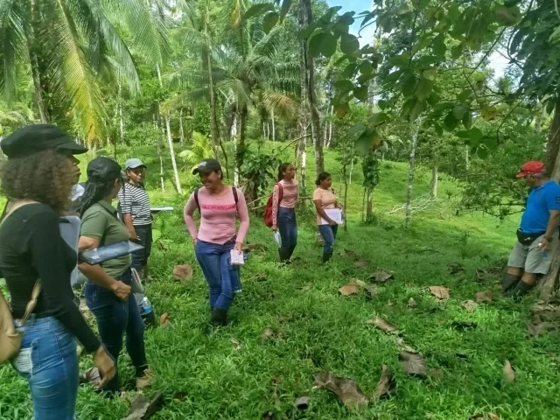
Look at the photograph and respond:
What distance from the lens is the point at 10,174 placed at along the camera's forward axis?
1.76 meters

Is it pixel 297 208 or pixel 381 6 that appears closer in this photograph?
pixel 381 6

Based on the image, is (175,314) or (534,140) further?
(534,140)

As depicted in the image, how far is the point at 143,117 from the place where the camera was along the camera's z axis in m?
26.3

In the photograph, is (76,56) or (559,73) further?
(76,56)

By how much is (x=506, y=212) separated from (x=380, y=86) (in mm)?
6033

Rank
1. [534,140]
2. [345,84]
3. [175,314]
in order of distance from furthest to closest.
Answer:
[534,140] > [175,314] > [345,84]

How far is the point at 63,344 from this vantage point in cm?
179

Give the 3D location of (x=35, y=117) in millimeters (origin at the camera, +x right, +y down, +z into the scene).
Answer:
(-14501, -5473, 26583)

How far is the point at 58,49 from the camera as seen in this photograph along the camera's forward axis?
9454mm

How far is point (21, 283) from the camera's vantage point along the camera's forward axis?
1703 millimetres

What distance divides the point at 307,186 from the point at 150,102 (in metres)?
9.92

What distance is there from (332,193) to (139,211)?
2848 millimetres

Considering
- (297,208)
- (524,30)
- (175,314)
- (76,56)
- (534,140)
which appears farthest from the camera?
(297,208)

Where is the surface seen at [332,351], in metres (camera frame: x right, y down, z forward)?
(0.42, 1.13, 3.61)

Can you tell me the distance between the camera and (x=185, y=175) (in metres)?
27.8

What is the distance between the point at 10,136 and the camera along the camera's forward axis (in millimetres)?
1861

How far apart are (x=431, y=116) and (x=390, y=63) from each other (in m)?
0.54

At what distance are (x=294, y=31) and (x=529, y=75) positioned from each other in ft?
36.6

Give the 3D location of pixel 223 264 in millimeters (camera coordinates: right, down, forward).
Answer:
(-510, 494, 4069)

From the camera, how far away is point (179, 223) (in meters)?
10.7

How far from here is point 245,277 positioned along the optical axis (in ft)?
19.1

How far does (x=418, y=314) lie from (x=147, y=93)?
2034cm
